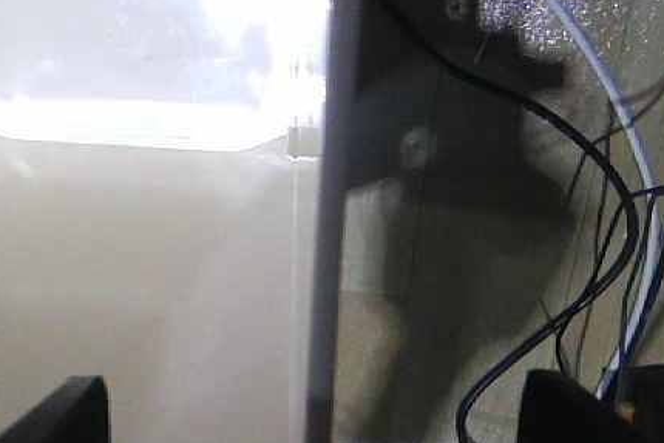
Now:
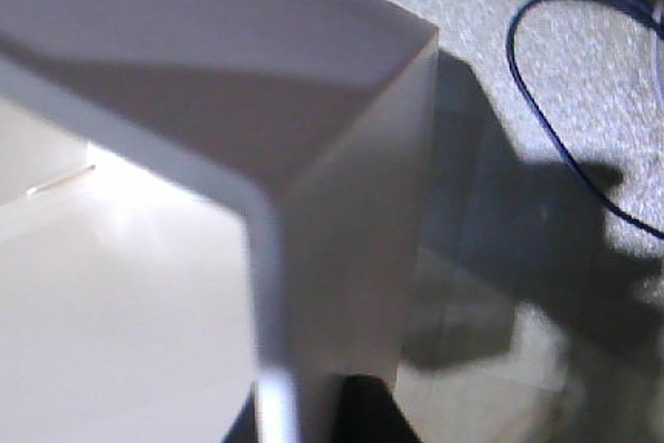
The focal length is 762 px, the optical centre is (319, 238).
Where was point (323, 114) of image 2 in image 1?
out of view
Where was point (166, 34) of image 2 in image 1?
out of view
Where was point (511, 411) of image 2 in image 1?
[352, 324]
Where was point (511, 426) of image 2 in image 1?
[354, 341]
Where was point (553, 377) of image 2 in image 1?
[397, 280]
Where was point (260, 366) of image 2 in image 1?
moved
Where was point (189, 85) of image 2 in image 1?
out of view
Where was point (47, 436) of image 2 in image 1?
out of view
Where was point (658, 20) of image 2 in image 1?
out of view
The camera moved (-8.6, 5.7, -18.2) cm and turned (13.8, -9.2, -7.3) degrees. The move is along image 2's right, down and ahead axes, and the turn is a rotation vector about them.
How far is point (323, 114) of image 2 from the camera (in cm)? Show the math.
Match in image 1: out of view, so can't triangulate
Estimated depth ≈ 13.0 cm
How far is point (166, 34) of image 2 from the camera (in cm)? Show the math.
Match in image 1: out of view, so can't triangulate
Estimated depth ≈ 16.0 cm
